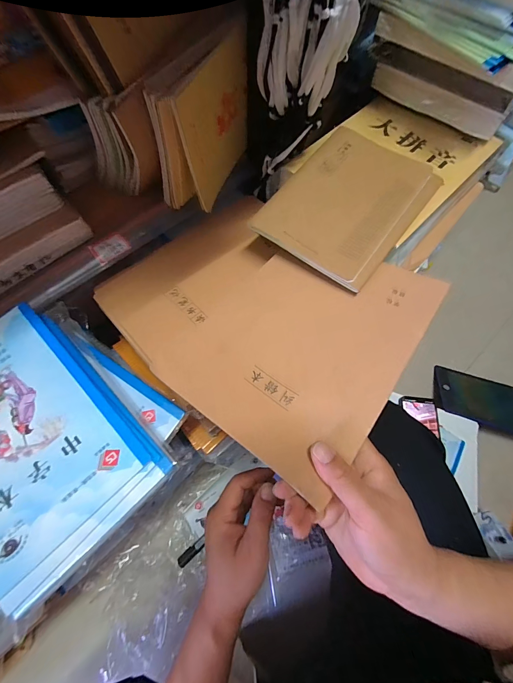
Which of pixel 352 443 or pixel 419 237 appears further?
pixel 419 237

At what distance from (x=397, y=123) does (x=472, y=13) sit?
0.122 m

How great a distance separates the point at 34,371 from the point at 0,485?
93 mm

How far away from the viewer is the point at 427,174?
36.6cm

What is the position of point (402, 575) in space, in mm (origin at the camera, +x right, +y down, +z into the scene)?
(100, 160, 208)

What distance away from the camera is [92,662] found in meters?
0.526

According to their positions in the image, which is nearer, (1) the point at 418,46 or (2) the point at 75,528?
(2) the point at 75,528

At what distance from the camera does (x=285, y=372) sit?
0.285m

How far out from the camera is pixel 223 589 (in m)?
0.275

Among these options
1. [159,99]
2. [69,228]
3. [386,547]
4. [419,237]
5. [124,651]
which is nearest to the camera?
[386,547]

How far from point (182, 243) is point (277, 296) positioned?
184mm

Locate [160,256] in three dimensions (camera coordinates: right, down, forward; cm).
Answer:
(-13.3, -11.7, 42.1)

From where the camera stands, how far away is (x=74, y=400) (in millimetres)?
265

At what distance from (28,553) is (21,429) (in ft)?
0.305

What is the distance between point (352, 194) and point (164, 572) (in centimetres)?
70.2

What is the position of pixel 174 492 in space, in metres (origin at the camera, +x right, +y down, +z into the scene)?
(-0.161, 0.296, 0.595)

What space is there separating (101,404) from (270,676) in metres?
0.574

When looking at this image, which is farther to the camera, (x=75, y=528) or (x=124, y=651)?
(x=124, y=651)

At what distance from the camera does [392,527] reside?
21.0cm

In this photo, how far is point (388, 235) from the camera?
337 mm

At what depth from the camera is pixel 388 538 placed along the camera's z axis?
0.208m

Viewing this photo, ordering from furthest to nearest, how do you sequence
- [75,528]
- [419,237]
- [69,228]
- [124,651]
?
1. [124,651]
2. [419,237]
3. [69,228]
4. [75,528]

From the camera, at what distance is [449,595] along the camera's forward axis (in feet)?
0.700
